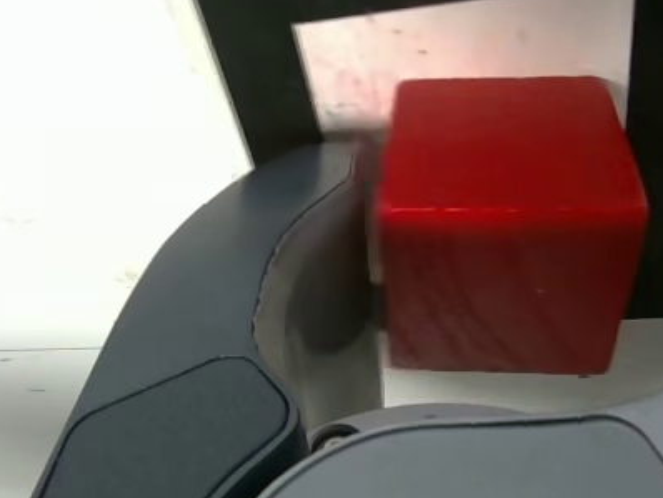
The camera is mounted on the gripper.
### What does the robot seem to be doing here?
It seems to be picking up or placing a block with its gripper.

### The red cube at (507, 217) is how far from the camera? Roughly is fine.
Estimated at 9 cm.

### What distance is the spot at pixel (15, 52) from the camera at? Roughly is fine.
13 cm.

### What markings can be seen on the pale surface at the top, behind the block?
It has faint reddish smudges and small specks.

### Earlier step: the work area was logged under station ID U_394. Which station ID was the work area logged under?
U_394

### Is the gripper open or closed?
At least partly open

